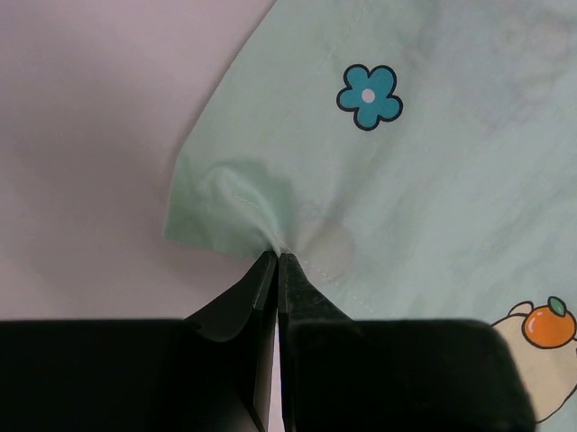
Operator: Where does the cloth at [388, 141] sit laterally compared with the fingertips? Report lengths in metres.
Robot: right 0.046
Operator: How much farther forward along the approach axis is the cloth than the fingertips? Report lengths in metres.
Robot: 0.036
